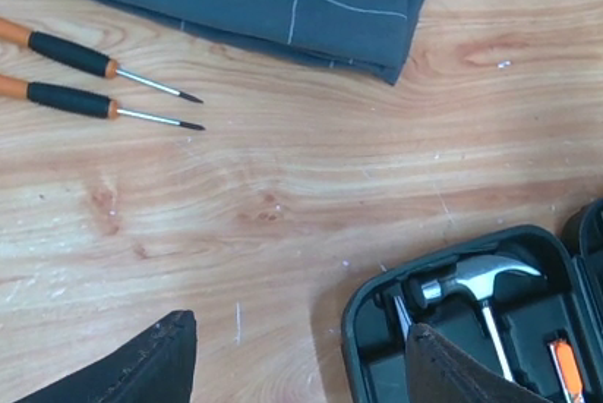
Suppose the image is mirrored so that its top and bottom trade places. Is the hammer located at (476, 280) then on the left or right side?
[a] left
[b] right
[b] right
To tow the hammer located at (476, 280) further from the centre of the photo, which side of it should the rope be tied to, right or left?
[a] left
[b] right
[b] right
